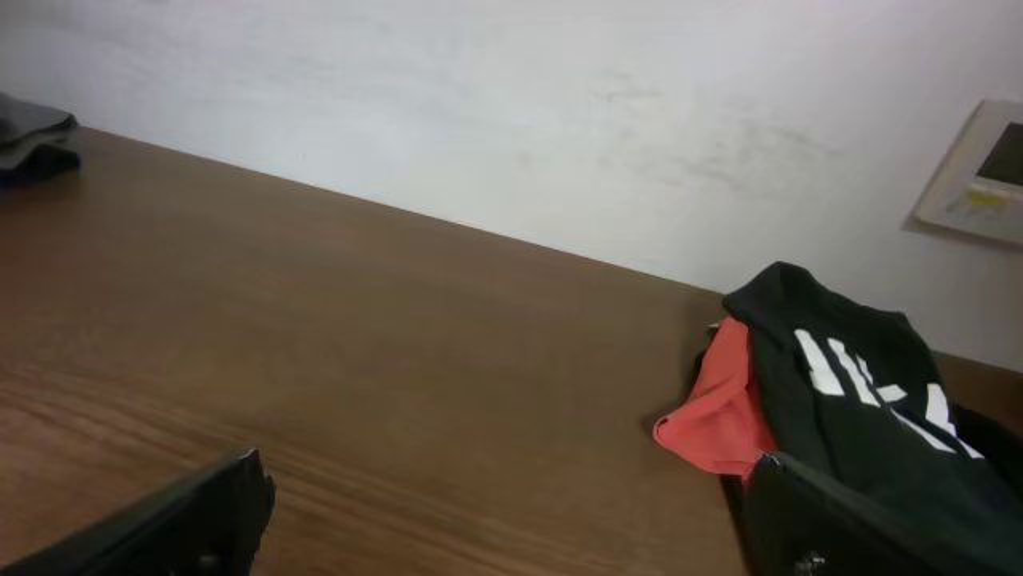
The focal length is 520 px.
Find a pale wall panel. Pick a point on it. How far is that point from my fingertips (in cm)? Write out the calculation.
Where the fingertips would meet: pixel (505, 476), depth ≈ 9.5 cm
Pale wall panel: pixel (975, 167), depth ≈ 50.2 cm
Ahead = object depth - fingertip depth = 50.2 - 9.5 = 40.7 cm
Right of the fingertips ≈ 45.9 cm
Down from the fingertips ≈ -15.1 cm
Distance = sqrt(ahead^2 + right^2 + down^2) = sqrt(40.7^2 + 45.9^2 + (-15.1)^2) = 63.2 cm
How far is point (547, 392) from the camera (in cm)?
39.3
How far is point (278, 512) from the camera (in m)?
0.26
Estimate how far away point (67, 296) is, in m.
0.38
